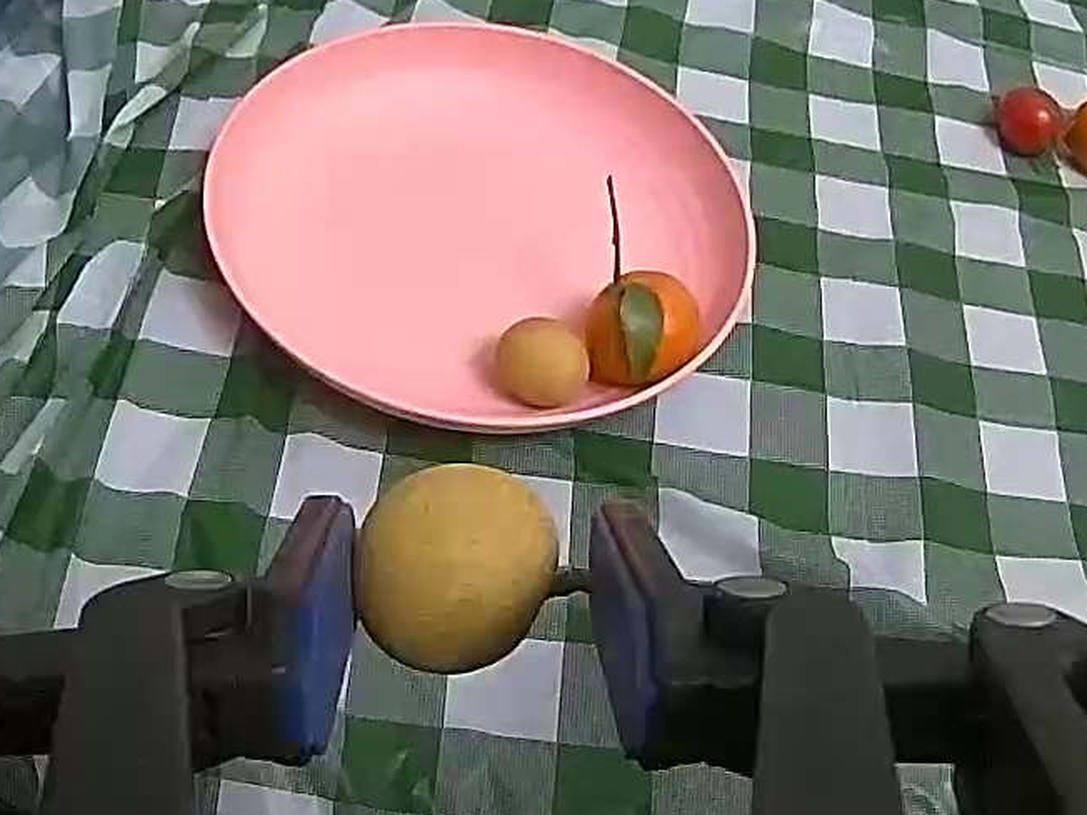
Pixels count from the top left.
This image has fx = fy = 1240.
Shifting the small yellow-green fruit at (460, 540) which way, left or right in the camera view, would widen the horizontal gap between it and the small red tomato at (1026, 119)? Answer in JSON. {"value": "left"}
If the camera may only move in a straight line, which of the small red tomato at (1026, 119) or the small yellow-green fruit at (460, 540) is the shorter trip to bump? Answer in JSON. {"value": "the small yellow-green fruit"}
To crop this photo so the small red tomato at (1026, 119) stays in but the small yellow-green fruit at (460, 540) is cut off, which side should I trim from, left or right? Answer in JSON. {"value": "left"}
